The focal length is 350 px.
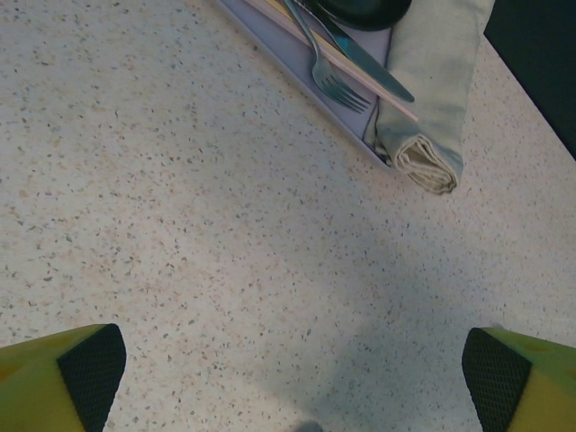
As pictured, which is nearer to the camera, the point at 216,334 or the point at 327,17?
the point at 216,334

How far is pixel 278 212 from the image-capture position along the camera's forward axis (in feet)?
0.917

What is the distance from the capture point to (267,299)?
270 millimetres

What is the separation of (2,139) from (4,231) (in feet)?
0.178

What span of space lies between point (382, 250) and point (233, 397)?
17.5cm

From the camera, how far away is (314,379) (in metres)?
0.282

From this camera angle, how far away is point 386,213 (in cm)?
32.8

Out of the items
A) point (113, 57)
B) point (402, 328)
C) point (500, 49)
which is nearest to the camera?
point (113, 57)

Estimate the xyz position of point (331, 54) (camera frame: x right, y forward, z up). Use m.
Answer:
(0.037, 0.298, 0.138)

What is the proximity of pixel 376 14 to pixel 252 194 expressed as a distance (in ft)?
0.676

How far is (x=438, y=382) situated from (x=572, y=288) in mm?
269

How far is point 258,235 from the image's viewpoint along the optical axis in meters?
0.271

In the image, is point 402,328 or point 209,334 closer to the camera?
point 209,334

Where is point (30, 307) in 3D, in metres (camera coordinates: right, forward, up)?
(-0.152, 0.204, -0.054)

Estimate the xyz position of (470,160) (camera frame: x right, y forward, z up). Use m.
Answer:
(0.203, 0.389, 0.061)

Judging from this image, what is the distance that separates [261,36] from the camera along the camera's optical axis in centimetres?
28.0

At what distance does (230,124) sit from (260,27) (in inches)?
3.36

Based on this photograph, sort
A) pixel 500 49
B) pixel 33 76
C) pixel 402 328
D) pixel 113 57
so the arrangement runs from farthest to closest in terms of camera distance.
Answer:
pixel 500 49, pixel 402 328, pixel 113 57, pixel 33 76

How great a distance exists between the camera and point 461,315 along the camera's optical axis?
0.363 metres

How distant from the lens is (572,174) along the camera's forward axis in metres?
0.484

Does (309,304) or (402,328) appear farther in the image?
(402,328)

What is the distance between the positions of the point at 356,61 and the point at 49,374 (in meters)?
0.314

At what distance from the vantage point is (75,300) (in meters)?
0.214
